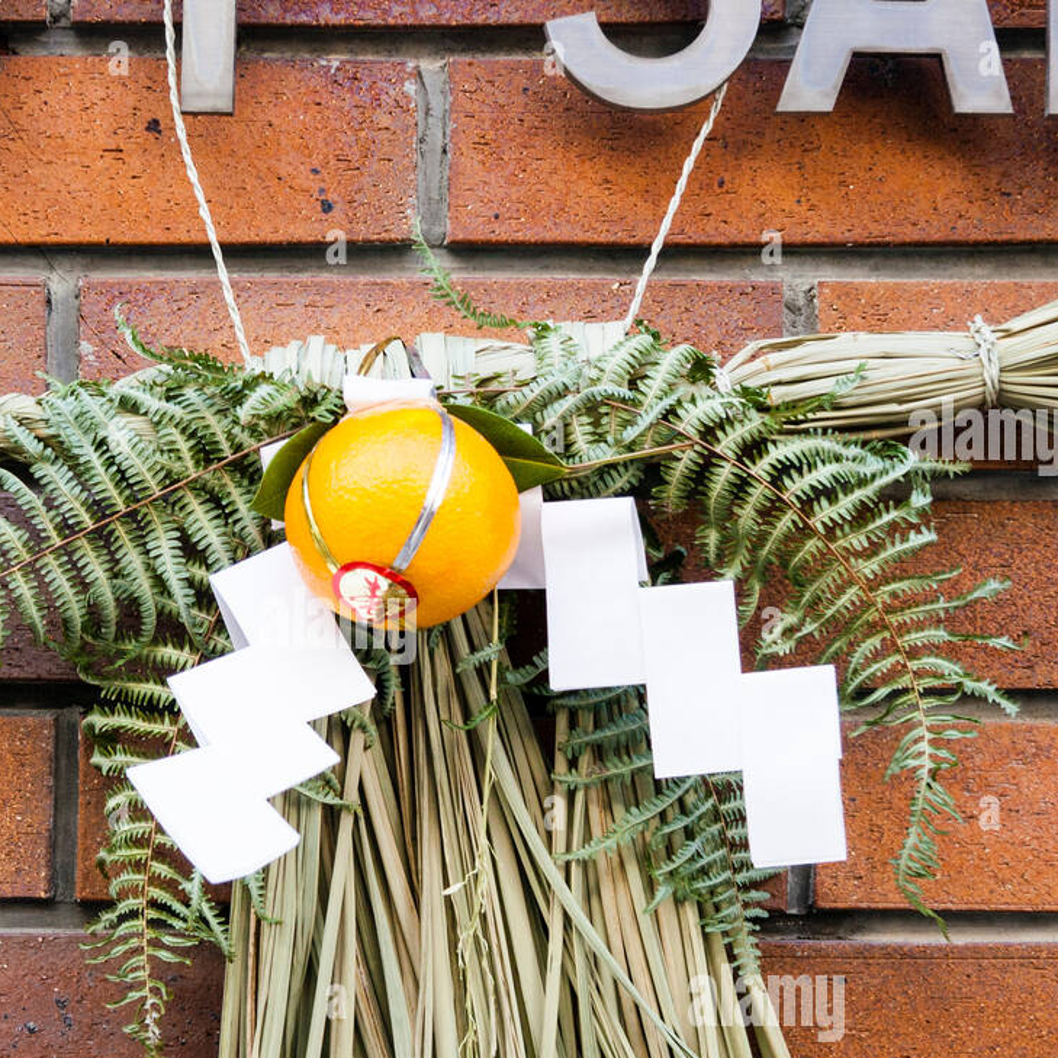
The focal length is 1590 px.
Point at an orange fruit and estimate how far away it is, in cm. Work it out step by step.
Location: (388, 508)
Endpoints: (292, 485), (515, 544)
Size in the image = sqrt((515 - 292)^2 + (544 - 485)^2) = 231 px
Physical size ≈ 6.3 cm
Distance from the camera = focal length * physical size / size in the image = 1590 * 6.3 / 231 = 43.4 cm
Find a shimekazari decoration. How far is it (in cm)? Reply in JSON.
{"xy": [424, 701], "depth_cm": 49.9}
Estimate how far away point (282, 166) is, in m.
0.561
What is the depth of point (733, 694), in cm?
47.0
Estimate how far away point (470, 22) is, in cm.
56.2
